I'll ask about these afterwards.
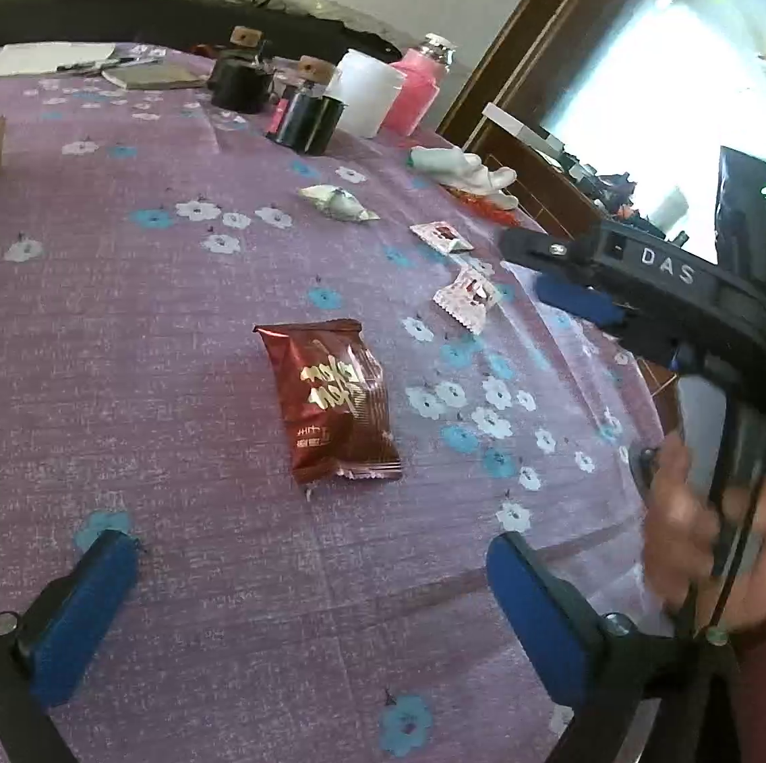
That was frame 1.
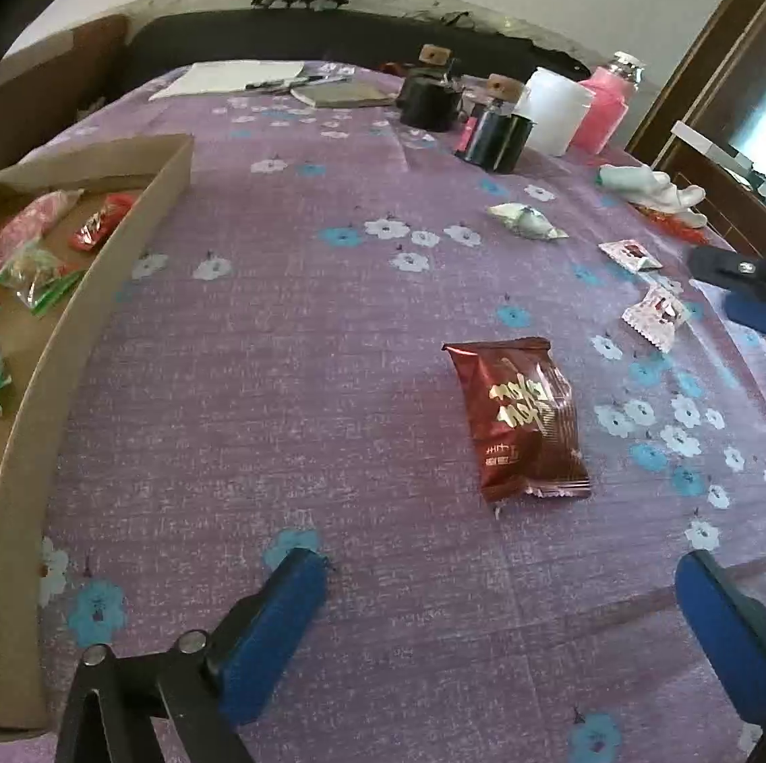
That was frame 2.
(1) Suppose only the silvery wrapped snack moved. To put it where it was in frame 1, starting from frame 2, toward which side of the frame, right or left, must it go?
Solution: left
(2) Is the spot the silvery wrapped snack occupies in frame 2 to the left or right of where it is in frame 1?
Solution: right
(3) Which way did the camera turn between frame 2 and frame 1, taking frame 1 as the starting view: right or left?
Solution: left
